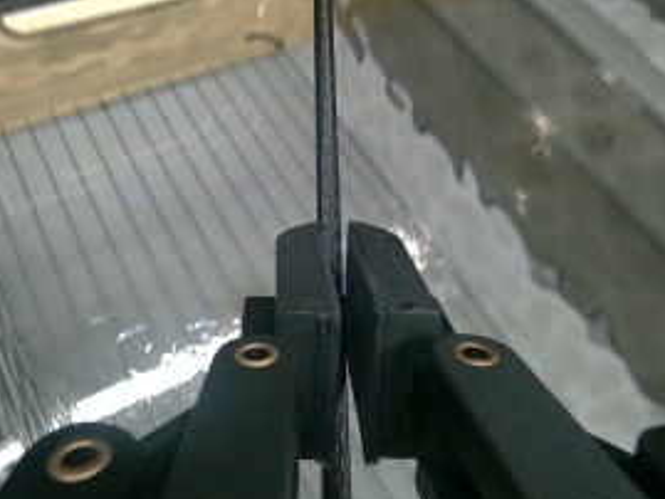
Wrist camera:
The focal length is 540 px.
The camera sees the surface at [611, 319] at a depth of 15.9 cm.
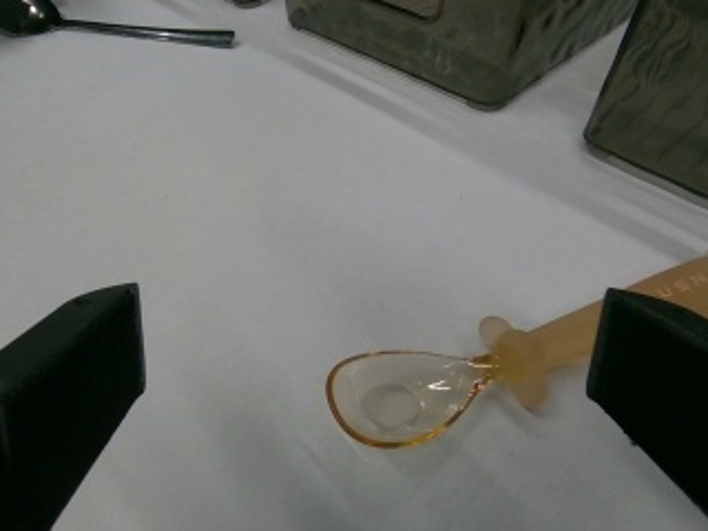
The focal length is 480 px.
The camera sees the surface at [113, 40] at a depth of 28.8 cm.
